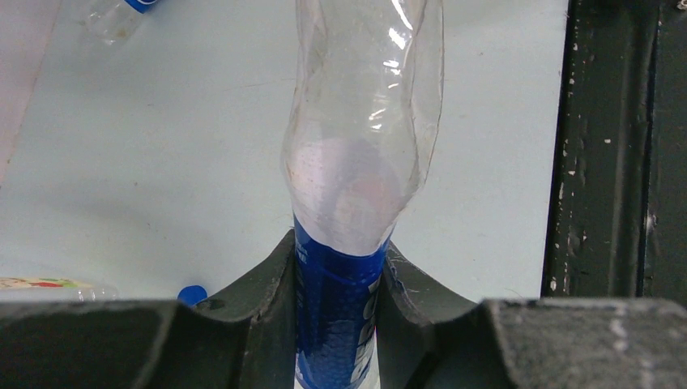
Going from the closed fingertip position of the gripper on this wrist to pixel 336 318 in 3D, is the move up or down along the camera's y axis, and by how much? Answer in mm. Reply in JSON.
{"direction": "down", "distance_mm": 19}

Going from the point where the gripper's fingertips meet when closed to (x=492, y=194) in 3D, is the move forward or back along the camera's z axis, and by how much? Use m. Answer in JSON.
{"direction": "forward", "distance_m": 0.160}

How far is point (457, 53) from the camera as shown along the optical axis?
343mm

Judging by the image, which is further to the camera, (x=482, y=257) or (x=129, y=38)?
(x=129, y=38)

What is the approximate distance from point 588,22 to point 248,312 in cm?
38.6

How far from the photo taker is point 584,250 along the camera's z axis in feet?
0.915

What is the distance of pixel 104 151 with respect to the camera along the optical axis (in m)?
0.457

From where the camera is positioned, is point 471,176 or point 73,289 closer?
point 471,176

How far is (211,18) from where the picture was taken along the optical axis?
44.7cm

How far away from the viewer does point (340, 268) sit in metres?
0.092

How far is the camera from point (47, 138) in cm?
49.6

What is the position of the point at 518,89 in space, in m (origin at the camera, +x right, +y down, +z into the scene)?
(0.160, -0.098, 0.320)

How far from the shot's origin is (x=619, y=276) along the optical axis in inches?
10.55

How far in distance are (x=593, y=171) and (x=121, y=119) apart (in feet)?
1.771

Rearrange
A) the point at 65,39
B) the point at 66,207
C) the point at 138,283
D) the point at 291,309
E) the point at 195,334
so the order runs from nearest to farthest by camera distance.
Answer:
the point at 195,334 → the point at 291,309 → the point at 138,283 → the point at 66,207 → the point at 65,39

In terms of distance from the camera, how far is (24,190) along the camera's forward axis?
48.9 cm

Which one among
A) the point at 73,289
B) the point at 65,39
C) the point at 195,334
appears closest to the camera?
the point at 195,334

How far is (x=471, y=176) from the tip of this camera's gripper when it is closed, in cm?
20.8

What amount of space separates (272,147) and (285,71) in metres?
0.091

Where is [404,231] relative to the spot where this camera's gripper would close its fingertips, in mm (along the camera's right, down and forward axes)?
(57, 16, 176)

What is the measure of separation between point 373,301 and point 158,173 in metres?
0.399

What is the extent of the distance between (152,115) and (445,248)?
0.392m

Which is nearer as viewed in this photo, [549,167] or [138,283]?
[549,167]

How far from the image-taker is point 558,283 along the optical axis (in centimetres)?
28.0

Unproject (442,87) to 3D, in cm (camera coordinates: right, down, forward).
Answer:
(9.4, -10.6, 33.9)

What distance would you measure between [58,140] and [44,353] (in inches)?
23.68

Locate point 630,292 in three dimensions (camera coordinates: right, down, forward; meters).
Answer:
(0.218, 0.075, 0.264)
